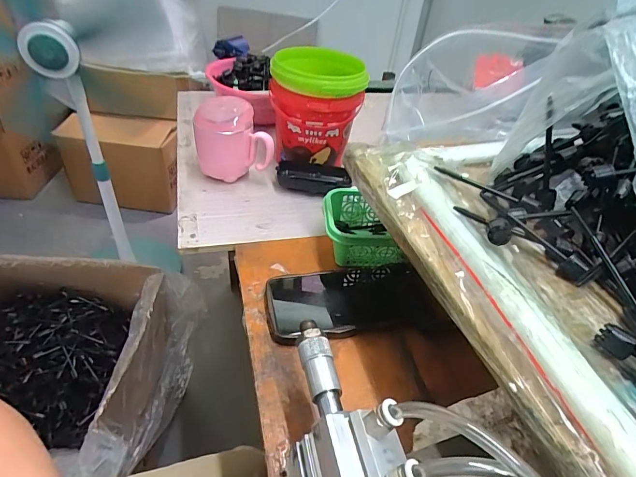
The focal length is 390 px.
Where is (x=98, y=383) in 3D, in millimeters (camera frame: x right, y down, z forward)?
(-410, 271, 722)

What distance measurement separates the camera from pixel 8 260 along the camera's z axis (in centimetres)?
75.1

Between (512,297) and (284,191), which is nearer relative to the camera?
(512,297)

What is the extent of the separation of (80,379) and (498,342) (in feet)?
2.50

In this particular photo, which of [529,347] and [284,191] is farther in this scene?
[284,191]

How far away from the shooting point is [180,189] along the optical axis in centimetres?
52.8

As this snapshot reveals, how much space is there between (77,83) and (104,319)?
527 mm

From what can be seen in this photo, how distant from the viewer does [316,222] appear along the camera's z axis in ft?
1.63

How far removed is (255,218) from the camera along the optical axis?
500mm

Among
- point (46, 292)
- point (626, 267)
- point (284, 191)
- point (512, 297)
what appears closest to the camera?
point (512, 297)

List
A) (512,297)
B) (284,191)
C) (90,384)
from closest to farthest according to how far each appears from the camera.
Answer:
(512,297)
(284,191)
(90,384)

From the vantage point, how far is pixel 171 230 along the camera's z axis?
1531 mm

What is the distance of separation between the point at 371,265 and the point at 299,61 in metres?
0.33

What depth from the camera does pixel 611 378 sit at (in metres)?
0.20

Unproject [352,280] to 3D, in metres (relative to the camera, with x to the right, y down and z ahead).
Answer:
(0.040, 0.049, 0.452)

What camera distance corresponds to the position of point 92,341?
73.7cm

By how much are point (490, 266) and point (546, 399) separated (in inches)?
3.21

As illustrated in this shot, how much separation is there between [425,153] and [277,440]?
0.903 ft

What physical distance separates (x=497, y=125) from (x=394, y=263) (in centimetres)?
19.8

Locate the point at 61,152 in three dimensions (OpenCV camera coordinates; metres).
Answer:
(-0.948, -0.317, 1.427)

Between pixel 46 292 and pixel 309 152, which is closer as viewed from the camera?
pixel 309 152

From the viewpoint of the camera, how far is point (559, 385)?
18.7 centimetres

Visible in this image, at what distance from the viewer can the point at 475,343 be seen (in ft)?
0.73
